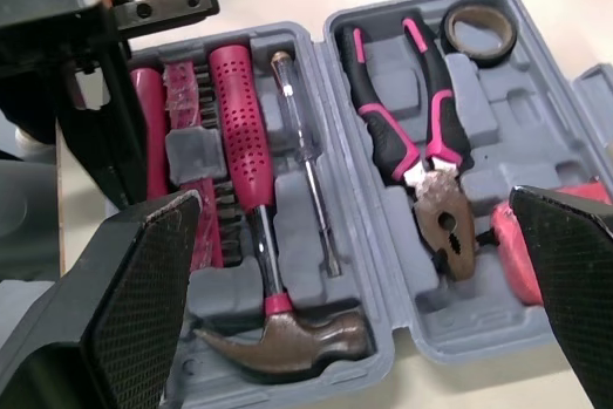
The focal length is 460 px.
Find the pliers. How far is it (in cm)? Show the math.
Position in the image: (433, 190)
Edges: (373, 161), (466, 135)
Apparent size = √((466 − 373)² + (161 − 135)²) = 97 px
True size ≈ 5.0 cm
Distance from the camera = focal length × true size ÷ apparent size = 460 × 5.0 ÷ 97 = 23.7 cm
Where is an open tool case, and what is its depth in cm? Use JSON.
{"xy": [538, 136], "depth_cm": 23.9}
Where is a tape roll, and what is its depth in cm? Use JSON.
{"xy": [456, 36], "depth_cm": 27.0}
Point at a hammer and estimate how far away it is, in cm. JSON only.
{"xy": [247, 144], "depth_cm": 23.8}
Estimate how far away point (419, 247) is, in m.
0.213
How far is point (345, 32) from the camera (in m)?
0.268
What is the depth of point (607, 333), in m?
0.071
